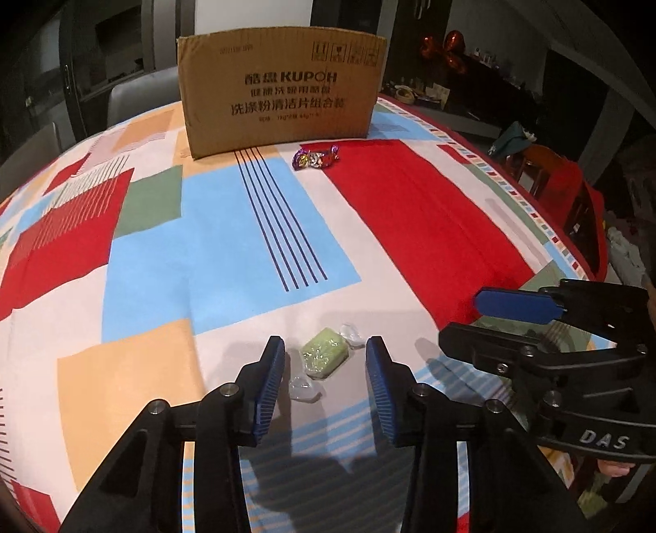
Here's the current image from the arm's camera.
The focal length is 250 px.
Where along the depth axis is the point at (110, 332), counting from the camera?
12.0 centimetres

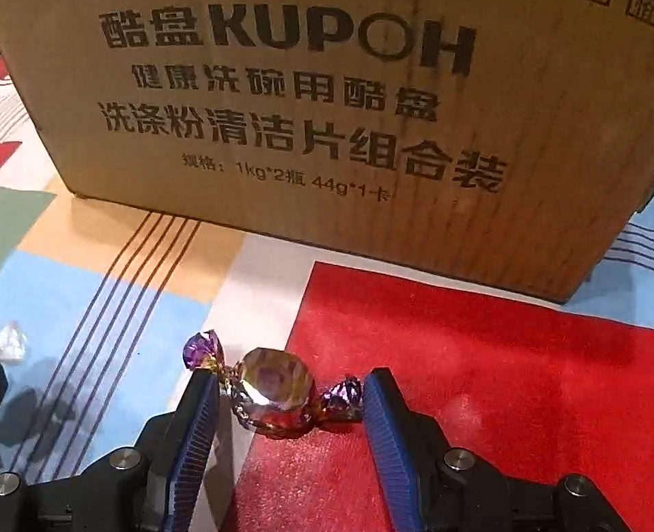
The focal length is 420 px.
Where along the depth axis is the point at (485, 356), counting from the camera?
13.4 centimetres

